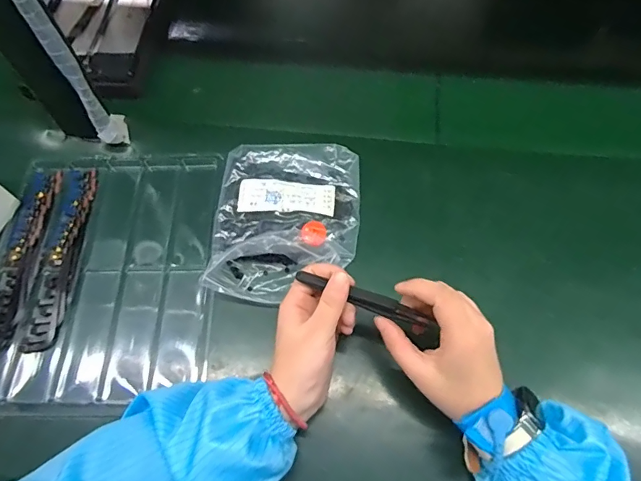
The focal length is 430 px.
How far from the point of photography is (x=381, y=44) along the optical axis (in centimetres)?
89.7

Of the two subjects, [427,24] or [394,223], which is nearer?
[394,223]

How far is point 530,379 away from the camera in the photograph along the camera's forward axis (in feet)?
1.267

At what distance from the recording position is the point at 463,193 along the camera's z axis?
0.457 metres

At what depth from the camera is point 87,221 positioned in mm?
444

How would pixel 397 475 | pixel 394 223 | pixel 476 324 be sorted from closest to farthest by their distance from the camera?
pixel 476 324
pixel 397 475
pixel 394 223

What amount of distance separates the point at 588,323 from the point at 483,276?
9.9 centimetres

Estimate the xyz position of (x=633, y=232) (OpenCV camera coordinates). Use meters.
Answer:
(0.307, -0.007, 0.438)

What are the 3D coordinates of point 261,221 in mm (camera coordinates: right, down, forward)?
(-60, -19, 434)

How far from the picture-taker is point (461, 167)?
18.49 inches

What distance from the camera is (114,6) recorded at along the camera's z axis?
58.6 cm

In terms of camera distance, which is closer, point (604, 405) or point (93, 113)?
point (604, 405)

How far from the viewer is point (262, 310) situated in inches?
16.09

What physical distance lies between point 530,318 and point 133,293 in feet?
1.225

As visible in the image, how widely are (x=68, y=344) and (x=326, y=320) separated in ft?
0.824

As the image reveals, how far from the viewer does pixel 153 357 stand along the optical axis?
387 mm

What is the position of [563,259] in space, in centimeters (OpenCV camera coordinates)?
(23.4, 1.9, 42.7)

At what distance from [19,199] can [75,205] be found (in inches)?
2.47

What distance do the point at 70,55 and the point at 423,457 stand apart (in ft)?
1.549

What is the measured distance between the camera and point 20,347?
38.8 centimetres

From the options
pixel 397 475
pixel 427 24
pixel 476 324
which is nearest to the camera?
pixel 476 324

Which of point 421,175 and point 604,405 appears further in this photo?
point 421,175

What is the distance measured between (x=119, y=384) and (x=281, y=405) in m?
0.161
